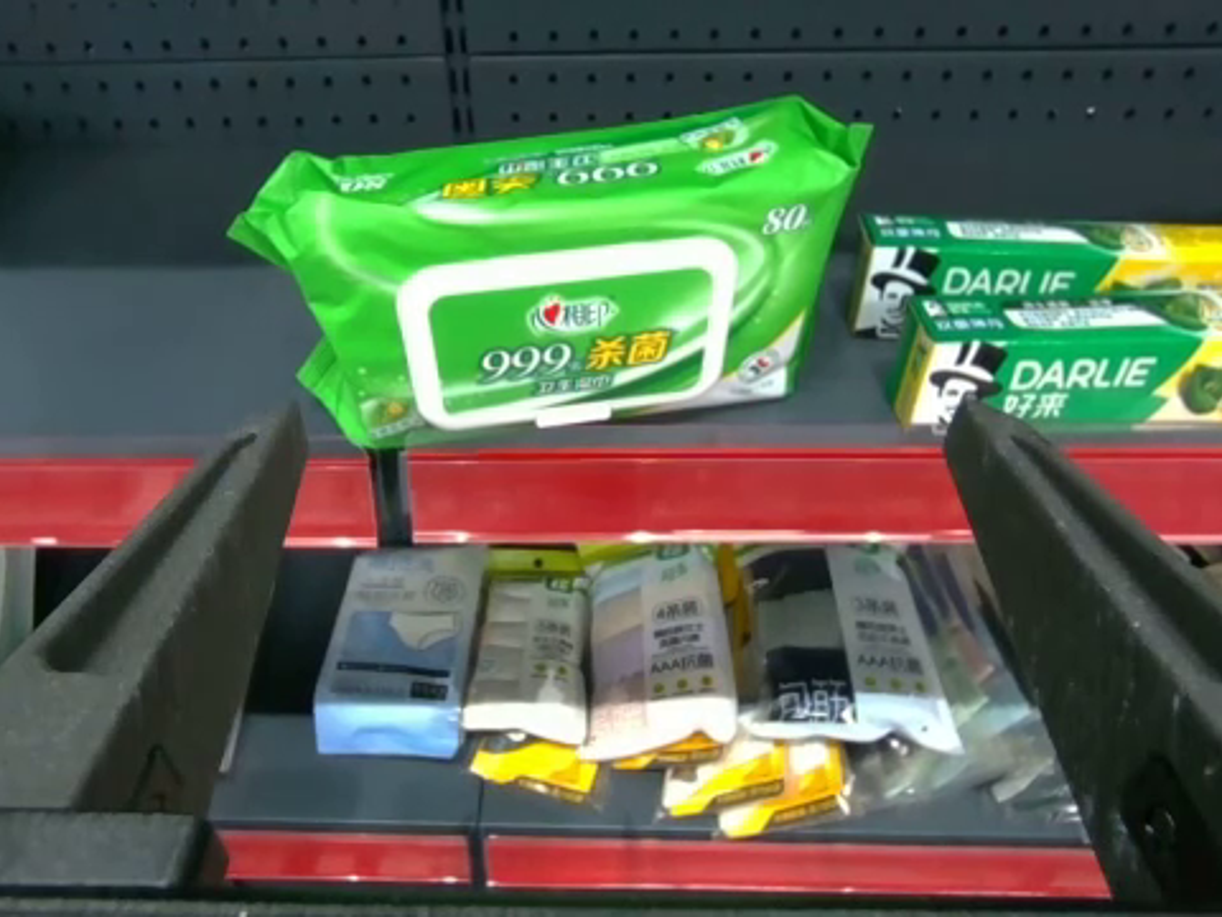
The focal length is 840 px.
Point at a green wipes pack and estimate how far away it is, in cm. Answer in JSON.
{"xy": [563, 278], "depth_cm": 29.5}
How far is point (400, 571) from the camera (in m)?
0.783
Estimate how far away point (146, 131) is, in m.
0.556
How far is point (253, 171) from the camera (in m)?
0.526
